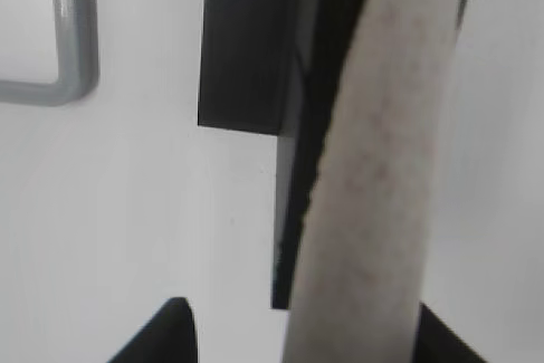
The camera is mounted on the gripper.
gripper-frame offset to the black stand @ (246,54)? 1.4 cm to the left, then 4.8 cm up, then 9.6 cm forward
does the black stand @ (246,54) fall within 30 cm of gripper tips yep
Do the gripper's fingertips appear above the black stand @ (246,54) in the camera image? nope
